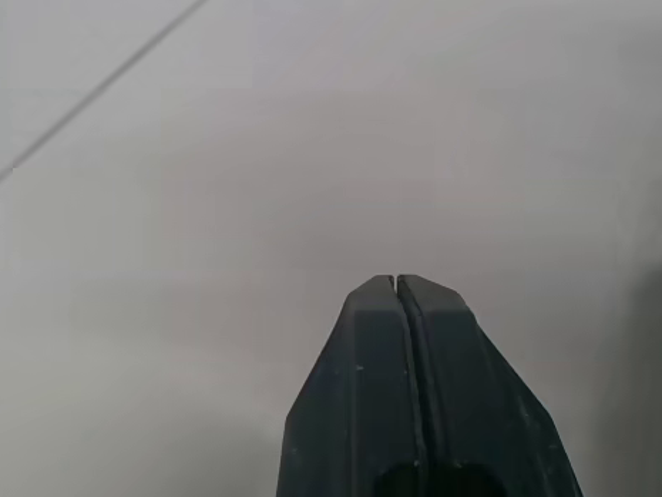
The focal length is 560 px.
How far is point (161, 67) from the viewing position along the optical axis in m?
0.233

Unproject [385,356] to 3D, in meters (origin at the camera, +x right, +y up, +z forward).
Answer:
(0.006, -0.013, 0.067)

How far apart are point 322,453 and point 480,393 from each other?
1.9 cm

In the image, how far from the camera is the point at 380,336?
70mm

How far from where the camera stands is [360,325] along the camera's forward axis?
0.072 meters

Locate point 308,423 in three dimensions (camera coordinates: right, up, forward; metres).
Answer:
(-0.003, -0.020, 0.064)

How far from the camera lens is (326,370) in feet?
0.225

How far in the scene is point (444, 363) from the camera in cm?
6.6

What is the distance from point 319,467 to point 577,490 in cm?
2.7

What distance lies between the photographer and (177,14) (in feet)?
0.846

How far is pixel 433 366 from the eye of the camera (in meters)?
0.066

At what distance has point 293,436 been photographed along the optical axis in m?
0.064

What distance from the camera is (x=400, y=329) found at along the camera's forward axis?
7.1 cm

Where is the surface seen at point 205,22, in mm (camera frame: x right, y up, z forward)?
(-56, 101, 253)
